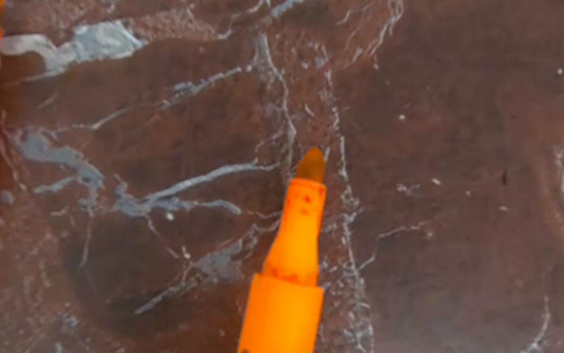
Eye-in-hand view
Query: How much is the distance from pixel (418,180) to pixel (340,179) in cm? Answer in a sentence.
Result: I get 1.8 centimetres.
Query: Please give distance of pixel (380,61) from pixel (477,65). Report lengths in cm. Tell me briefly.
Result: Somewhere around 2.3 centimetres.
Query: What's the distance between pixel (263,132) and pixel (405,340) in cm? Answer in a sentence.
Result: My estimate is 5.4 centimetres.
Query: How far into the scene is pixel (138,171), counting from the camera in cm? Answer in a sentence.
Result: It's about 10.5 centimetres away.
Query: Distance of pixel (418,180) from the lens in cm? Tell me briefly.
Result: Close to 11.2 centimetres.
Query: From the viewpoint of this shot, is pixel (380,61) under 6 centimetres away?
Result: Nope.
